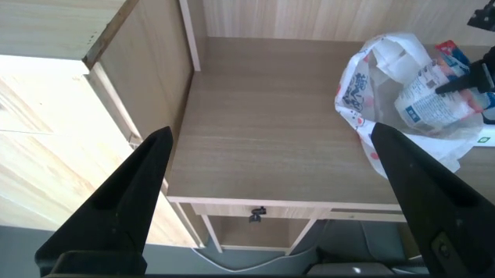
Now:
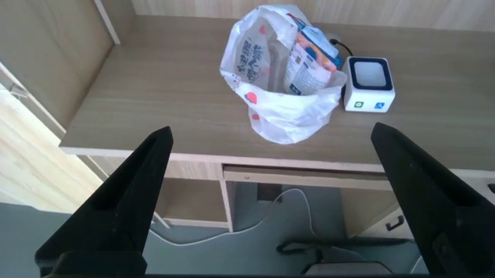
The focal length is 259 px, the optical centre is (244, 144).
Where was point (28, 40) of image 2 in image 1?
[144, 83]
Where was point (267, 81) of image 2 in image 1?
[373, 113]
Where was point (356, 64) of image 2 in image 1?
hidden
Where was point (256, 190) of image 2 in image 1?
hidden
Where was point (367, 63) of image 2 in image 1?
hidden
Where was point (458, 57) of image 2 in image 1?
out of view
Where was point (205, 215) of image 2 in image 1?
[263, 241]
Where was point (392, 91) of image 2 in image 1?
out of view
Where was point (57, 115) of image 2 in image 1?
hidden
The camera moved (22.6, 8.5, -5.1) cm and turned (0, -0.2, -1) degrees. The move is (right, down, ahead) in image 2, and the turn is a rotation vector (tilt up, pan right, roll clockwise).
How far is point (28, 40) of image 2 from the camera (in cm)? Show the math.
In image 1: (144, 83)
Lens distortion: small
Corrected for the turn = (144, 83) rotated by (0, 0.2, 1) degrees = (146, 81)
Shift in x = 146 − 28 = 118 px
Pixels from centre = 146 − 244 = -98 px
Depth = (focal length × move right − pixels from centre × move ahead) / shift = (259 × 22.6 − (-98) × (-5.1)) / 118 = (5853.4 − 499.8) / 118 = 5353.6 / 118 = 45.4 cm
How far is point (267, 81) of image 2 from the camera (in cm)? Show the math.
In image 1: (373, 113)
Lens distortion: small
Corrected for the turn = (373, 113) rotated by (0, 0.2, 1) degrees = (375, 115)
Shift in x = 375 − 267 = 108 px
Pixels from centre = 375 − 244 = 131 px
Depth = (focal length × move right − pixels from centre × move ahead) / shift = (259 × 22.6 − 131 × (-5.1)) / 108 = (5853.4 − (-668.1)) / 108 = 6521.5 / 108 = 60.4 cm
